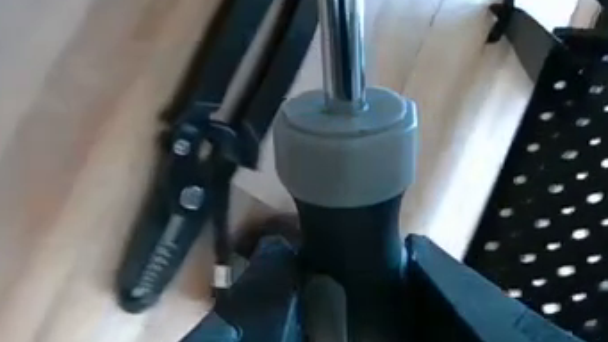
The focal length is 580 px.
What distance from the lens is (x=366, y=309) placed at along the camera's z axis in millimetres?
87

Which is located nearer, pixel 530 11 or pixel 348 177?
pixel 348 177

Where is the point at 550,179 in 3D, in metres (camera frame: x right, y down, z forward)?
(0.165, 0.005, 0.388)

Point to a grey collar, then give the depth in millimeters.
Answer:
[345, 134], 79 millimeters

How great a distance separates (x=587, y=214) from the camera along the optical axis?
366mm

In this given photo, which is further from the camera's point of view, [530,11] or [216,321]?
[530,11]

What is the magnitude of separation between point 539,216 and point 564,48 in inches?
4.65

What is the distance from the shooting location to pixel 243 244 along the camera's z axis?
259mm

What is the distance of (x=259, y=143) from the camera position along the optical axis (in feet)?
0.809

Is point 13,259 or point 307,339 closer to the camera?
point 307,339

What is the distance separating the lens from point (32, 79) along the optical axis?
0.181 meters

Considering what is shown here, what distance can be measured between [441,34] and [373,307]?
28.8 centimetres

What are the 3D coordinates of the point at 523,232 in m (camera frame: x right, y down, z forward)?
(0.146, 0.041, 0.387)

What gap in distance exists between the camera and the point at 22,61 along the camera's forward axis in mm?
177

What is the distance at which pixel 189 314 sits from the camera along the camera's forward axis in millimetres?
253

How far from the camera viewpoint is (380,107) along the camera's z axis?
0.273 ft

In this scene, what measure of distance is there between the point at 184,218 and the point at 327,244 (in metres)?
0.149

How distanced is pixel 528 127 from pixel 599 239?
0.303 feet
